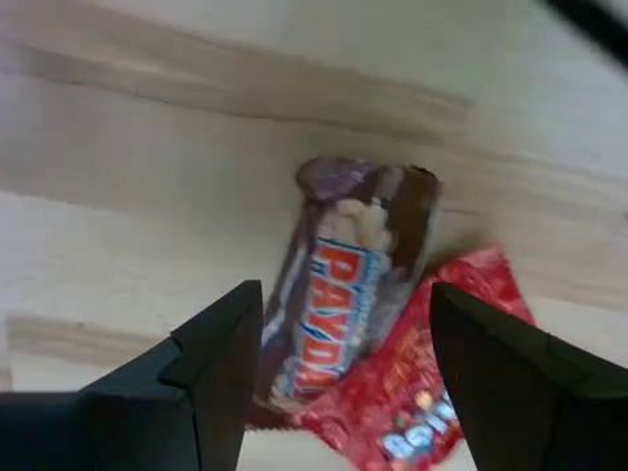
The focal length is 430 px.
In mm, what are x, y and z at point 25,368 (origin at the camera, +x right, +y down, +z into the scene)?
(-107, 49, 157)

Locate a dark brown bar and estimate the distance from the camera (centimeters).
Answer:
[338,295], 11.4 centimeters

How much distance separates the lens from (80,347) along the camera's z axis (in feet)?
0.501

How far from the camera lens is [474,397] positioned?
85mm

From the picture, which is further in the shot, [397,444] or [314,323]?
[397,444]

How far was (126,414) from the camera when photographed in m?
0.039

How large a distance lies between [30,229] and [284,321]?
0.283ft

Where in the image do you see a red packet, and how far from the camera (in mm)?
(424, 380), 144 mm

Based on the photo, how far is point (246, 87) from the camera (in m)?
0.118

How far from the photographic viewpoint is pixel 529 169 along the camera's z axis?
12.5 cm

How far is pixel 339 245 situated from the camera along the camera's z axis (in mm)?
111

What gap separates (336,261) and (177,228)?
0.055 metres

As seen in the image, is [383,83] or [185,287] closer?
[383,83]

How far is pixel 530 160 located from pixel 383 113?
4.6cm

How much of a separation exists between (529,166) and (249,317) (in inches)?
3.67

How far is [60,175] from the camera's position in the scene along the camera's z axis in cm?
12.8

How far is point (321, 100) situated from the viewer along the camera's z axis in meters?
0.119

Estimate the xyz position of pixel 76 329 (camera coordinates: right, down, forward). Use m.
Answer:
(-0.084, 0.033, 0.150)
